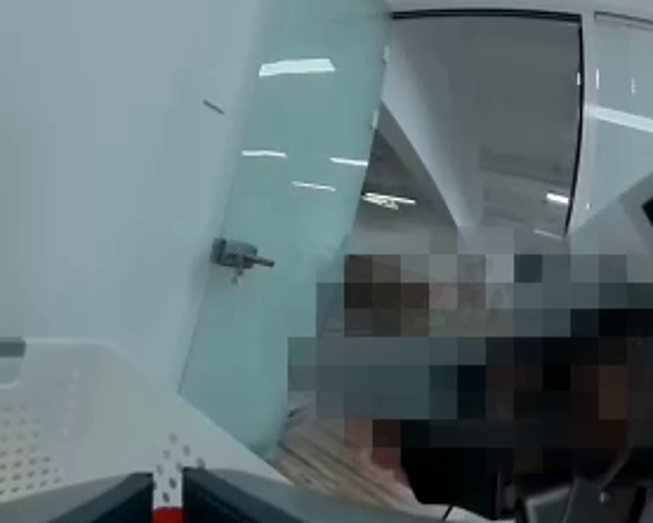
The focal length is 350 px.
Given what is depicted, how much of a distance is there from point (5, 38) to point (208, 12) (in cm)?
56.9

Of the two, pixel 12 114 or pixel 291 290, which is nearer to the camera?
pixel 12 114

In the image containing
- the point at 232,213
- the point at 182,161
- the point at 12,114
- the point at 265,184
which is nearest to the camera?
the point at 12,114

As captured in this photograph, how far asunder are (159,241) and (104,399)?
70.1cm

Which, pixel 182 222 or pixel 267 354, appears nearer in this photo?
pixel 182 222

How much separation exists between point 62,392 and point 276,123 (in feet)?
3.49

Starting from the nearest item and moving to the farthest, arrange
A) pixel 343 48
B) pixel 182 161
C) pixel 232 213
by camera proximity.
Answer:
pixel 182 161
pixel 232 213
pixel 343 48

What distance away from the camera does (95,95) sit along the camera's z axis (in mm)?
641

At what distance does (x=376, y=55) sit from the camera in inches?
65.50

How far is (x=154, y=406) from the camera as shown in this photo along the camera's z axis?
241mm

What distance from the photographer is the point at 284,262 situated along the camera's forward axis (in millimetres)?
1339

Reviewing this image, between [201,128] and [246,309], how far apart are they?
61.1cm

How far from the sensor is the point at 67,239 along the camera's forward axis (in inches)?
25.50

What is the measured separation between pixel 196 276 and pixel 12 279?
0.55m

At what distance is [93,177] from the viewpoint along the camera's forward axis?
2.225 ft

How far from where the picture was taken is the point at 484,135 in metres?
3.10

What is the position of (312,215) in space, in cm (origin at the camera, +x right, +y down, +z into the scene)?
(-5.1, -18.0, 144.3)

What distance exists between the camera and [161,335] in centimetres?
96.4

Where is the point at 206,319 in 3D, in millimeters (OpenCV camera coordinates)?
(-354, 175, 1030)

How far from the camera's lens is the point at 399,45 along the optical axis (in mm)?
2479

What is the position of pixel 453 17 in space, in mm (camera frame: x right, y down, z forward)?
(699, -1162, 1693)

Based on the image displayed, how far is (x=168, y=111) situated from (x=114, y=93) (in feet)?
0.54
